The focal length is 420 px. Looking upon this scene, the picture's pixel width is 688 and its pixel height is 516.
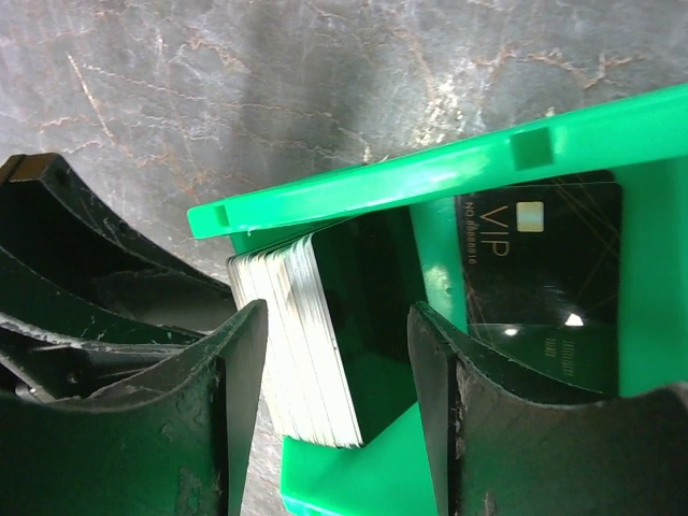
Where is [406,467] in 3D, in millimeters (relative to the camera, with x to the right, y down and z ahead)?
(24, 76, 153)

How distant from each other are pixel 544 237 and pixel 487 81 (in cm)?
5.8

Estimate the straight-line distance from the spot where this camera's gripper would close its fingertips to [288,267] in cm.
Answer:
2.4

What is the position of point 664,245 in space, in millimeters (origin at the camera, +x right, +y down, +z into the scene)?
(99, -4, 127)

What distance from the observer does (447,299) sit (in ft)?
0.56

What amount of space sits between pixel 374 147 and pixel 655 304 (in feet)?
0.38

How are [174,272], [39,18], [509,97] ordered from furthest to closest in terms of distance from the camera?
1. [39,18]
2. [174,272]
3. [509,97]

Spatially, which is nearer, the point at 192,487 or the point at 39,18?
the point at 192,487

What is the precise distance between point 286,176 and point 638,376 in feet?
0.55

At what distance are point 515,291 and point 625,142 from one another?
9.6 cm

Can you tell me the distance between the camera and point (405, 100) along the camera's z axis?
166mm

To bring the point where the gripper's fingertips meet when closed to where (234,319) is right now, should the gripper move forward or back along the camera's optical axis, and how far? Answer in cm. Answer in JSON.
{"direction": "back", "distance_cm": 2.5}

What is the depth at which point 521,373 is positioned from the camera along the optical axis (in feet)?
0.27

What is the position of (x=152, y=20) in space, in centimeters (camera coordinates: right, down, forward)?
(-10.5, -13.1, 22.9)

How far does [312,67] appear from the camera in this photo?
18.4cm

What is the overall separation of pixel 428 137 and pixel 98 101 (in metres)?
0.24

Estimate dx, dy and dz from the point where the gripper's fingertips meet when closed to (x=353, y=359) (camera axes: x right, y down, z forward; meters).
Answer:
(0.006, 0.020, 0.009)

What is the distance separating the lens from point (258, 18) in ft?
0.63

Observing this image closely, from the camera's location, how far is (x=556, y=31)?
0.13 metres

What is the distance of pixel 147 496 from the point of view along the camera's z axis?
64mm

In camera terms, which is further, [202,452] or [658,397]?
[202,452]

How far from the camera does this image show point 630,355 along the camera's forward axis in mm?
141

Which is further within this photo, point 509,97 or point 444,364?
point 509,97

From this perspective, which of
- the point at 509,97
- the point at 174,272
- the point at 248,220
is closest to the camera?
the point at 248,220

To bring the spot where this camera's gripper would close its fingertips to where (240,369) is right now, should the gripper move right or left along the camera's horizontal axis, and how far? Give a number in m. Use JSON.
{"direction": "left", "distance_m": 0.025}

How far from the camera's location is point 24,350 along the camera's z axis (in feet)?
0.47

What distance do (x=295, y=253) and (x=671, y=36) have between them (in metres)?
0.13
